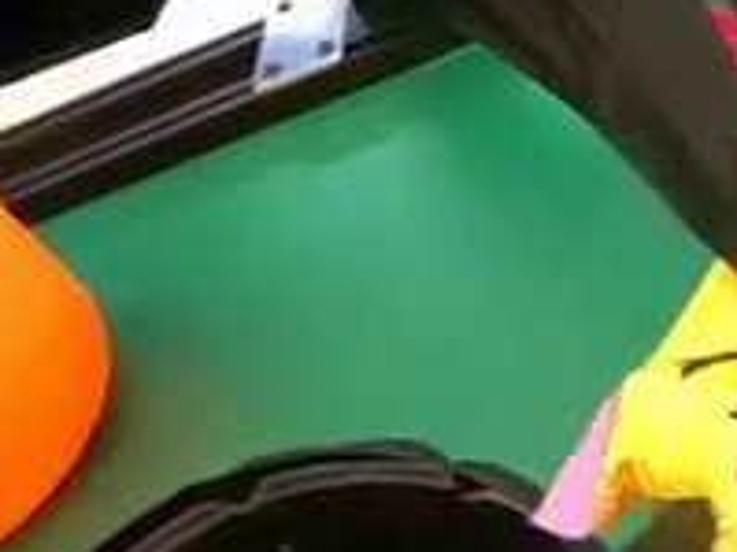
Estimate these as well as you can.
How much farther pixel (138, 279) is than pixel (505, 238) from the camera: 12.2 cm.
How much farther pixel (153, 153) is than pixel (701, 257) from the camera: 23.9 cm.
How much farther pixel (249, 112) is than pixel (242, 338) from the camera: 10.0 cm.
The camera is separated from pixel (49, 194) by 68.1 cm.
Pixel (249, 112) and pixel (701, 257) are 28.3 cm apart.
